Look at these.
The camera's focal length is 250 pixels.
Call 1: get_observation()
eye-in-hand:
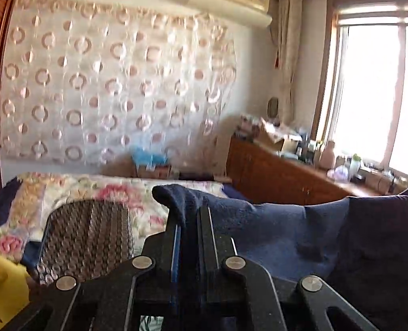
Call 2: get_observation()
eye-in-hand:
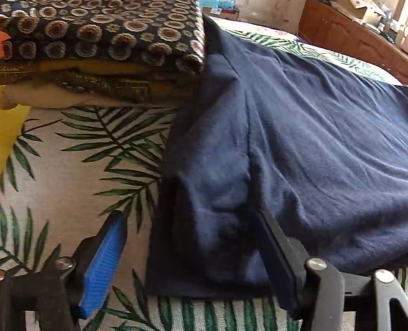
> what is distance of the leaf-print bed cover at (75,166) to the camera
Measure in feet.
about 0.5 ft
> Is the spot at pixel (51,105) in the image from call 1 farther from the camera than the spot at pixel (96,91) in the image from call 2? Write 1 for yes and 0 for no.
1
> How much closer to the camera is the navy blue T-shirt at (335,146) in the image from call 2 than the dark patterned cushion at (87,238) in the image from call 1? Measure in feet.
0.8 ft
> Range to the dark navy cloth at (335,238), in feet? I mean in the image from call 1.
about 0.5 ft
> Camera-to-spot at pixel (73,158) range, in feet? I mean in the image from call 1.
about 6.4 ft
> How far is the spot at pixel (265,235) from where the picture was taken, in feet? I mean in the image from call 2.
about 0.3 ft
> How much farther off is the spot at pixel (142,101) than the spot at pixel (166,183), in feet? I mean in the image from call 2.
about 0.2 ft
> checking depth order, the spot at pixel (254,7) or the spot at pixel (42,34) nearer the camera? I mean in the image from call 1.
the spot at pixel (42,34)
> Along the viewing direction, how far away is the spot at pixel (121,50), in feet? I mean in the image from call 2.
about 0.5 ft
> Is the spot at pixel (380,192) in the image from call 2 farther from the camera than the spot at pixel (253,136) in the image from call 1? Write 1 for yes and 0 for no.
0
